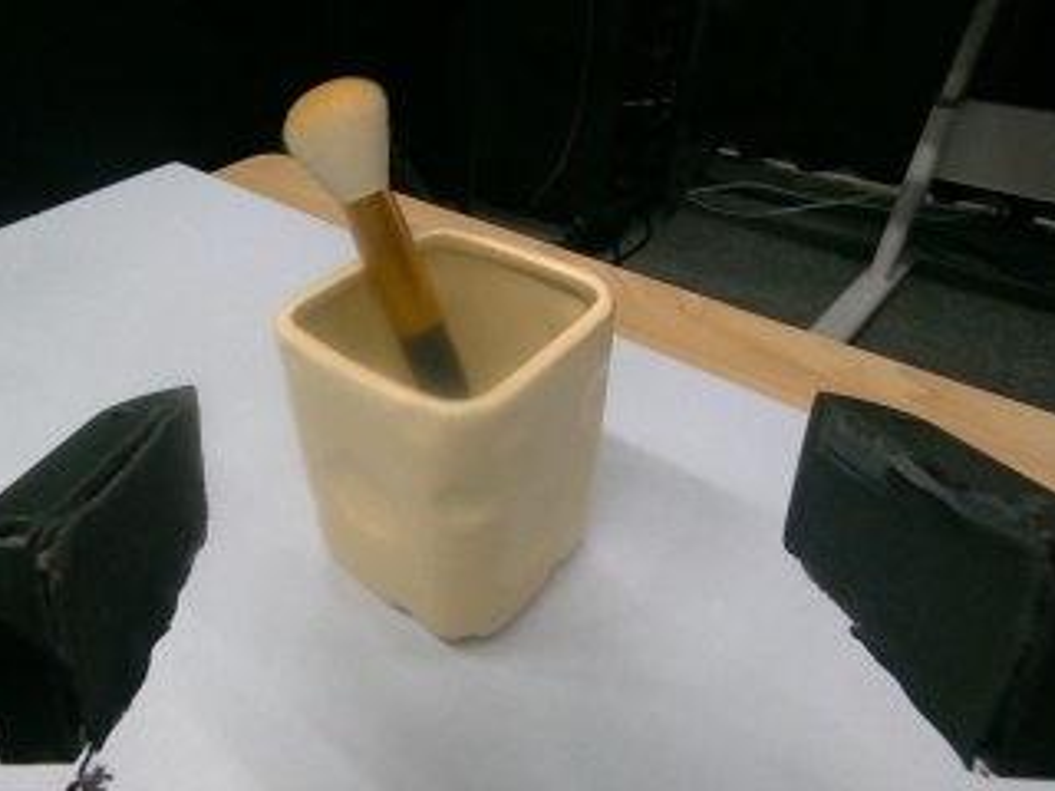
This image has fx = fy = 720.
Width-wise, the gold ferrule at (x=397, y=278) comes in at 1.8 cm.
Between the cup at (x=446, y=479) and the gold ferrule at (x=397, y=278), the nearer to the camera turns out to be the cup.
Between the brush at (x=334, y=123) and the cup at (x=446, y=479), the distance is 10.4 cm.
